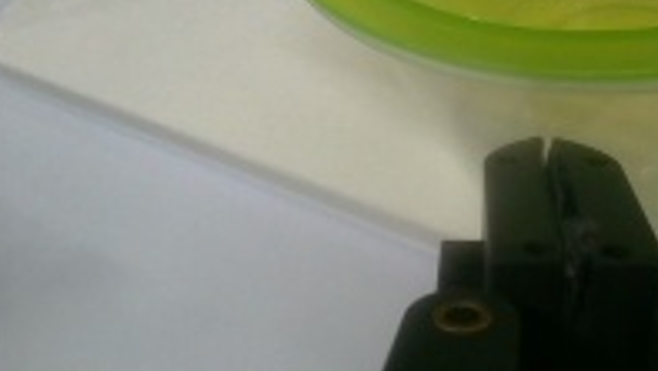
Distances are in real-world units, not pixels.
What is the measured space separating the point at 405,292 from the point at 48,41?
13.4 cm

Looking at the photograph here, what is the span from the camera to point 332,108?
0.571ft

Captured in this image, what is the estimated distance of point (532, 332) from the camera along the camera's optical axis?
0.252ft

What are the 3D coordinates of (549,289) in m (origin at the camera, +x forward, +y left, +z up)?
(0.076, -0.024, -0.011)

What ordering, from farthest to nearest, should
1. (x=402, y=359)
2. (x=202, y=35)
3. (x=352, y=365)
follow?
(x=202, y=35) > (x=352, y=365) > (x=402, y=359)

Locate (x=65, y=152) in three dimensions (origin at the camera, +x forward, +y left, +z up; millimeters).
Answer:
(217, 71, 9)

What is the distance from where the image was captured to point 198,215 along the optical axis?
188 mm

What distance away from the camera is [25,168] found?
21.8 centimetres

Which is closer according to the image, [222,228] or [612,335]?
[612,335]

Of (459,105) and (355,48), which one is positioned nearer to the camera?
(459,105)

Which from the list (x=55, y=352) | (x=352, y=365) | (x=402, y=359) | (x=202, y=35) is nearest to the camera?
(x=402, y=359)

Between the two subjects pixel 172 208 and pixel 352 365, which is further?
pixel 172 208

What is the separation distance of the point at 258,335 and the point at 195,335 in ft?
0.05

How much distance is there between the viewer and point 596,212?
8.0cm

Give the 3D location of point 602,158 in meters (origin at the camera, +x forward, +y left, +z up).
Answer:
(0.090, -0.036, 0.003)

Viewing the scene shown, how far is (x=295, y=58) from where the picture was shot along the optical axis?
18.8 centimetres

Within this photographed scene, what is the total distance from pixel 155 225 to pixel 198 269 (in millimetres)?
20

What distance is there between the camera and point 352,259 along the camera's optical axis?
6.51 inches

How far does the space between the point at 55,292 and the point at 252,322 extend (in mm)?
53

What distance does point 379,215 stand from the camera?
0.16m

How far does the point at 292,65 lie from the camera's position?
18.7 cm

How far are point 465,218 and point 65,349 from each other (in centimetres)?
9.6

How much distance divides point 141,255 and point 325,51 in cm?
6.6
